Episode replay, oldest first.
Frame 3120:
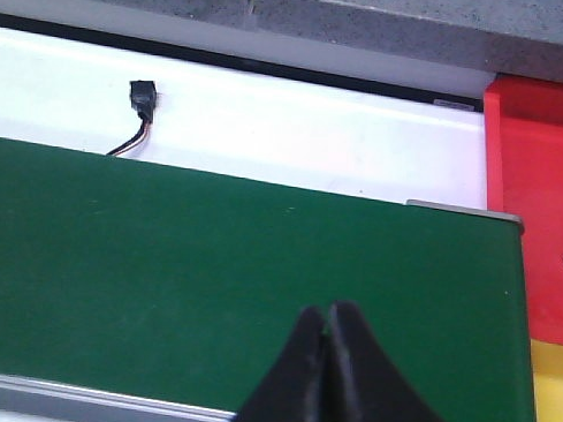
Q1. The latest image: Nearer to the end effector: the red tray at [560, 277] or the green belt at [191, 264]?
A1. the green belt

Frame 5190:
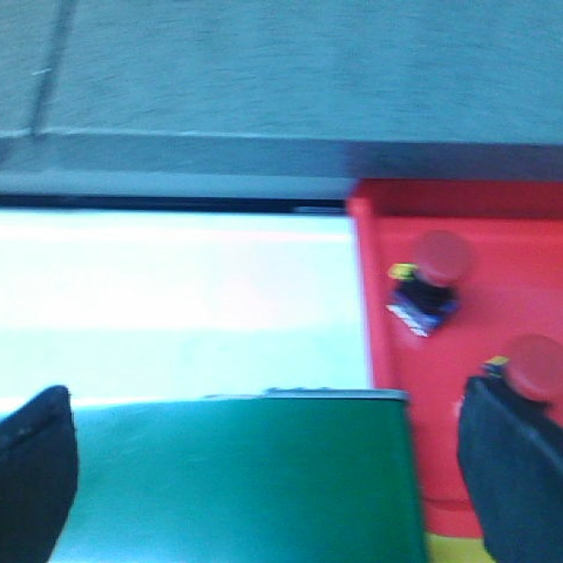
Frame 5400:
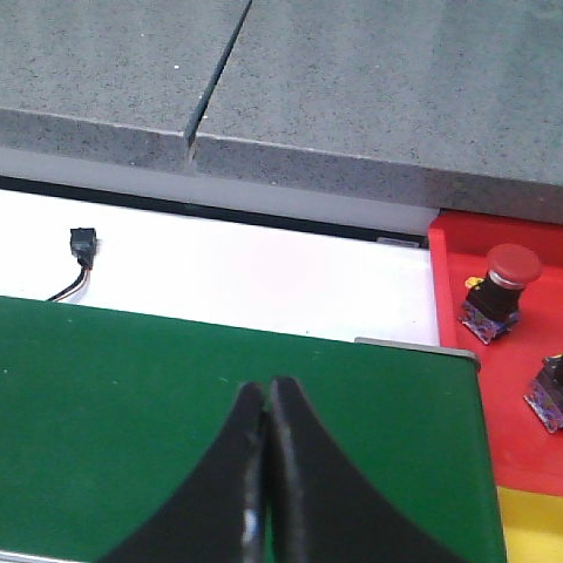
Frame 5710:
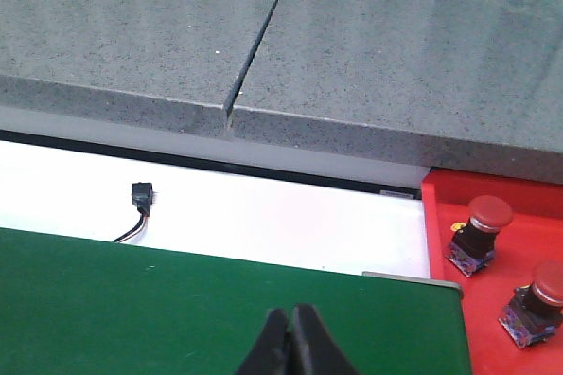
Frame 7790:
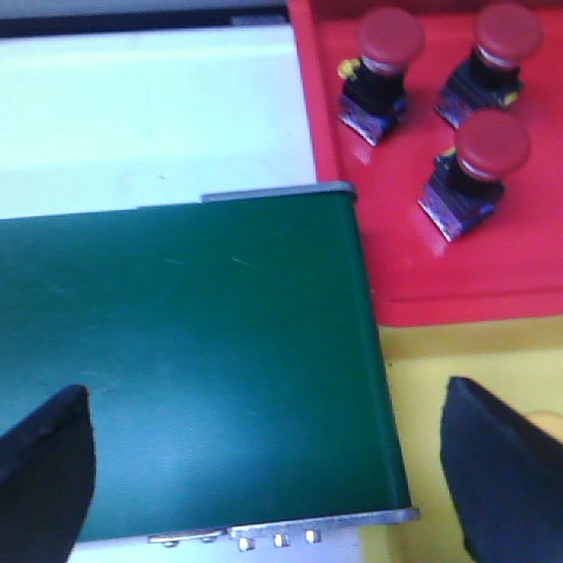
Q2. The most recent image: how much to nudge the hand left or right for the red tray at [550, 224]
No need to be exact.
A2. right 174 mm

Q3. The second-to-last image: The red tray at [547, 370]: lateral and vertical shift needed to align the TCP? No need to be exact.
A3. right 209 mm, then down 184 mm

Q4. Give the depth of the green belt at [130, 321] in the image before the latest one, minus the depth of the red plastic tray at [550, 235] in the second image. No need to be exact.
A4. -132 mm

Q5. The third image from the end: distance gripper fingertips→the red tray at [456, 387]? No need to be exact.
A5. 264 mm

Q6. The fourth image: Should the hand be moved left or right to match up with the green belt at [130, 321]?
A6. left

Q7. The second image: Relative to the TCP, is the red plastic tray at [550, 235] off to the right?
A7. yes

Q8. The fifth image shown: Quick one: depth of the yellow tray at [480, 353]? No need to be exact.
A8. 332 mm

